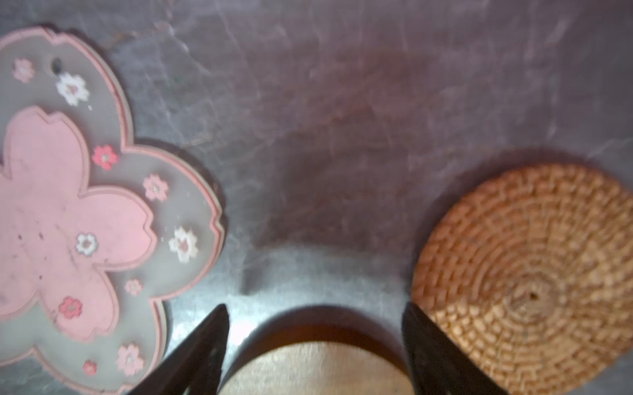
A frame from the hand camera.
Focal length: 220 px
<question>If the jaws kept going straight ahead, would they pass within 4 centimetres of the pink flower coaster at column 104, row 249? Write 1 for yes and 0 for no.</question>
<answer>0</answer>
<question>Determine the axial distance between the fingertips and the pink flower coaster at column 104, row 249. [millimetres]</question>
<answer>The remaining forward travel before the fingers are even with the pink flower coaster at column 104, row 249 is 17 millimetres.</answer>
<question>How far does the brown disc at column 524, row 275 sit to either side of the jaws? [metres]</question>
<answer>The lateral shift required before the jaws line up with the brown disc at column 524, row 275 is 0.094 metres right.</answer>
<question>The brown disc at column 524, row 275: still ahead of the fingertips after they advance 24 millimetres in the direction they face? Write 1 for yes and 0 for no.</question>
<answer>0</answer>
